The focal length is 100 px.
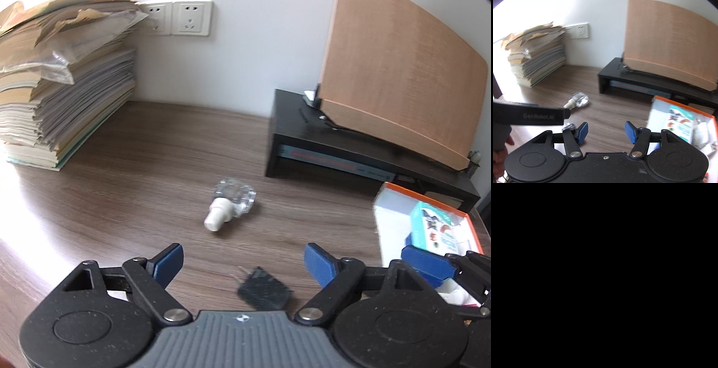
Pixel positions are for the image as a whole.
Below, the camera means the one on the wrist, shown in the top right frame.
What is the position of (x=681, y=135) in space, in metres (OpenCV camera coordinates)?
(0.147, 0.071, 0.157)

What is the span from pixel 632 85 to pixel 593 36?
1.065 ft

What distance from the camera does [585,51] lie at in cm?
53.3

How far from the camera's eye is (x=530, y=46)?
1.010ft

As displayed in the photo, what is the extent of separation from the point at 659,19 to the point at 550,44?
538mm

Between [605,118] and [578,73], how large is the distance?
1.051 feet

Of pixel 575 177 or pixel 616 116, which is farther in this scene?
pixel 616 116

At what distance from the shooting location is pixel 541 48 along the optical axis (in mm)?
413

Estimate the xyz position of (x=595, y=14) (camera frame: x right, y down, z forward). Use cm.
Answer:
(-5.2, -41.0, 38.7)

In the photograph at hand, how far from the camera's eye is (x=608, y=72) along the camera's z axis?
34.0cm

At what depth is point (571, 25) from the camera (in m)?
0.456

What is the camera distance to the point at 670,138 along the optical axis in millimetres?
73

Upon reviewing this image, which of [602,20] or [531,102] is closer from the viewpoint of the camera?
[531,102]

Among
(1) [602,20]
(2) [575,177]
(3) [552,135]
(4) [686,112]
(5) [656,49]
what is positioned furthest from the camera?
(1) [602,20]

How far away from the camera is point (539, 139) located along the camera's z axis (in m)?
0.069

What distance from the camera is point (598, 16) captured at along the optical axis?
15.37 inches

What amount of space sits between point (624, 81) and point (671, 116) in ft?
0.563

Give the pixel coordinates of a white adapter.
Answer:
(701, 132)
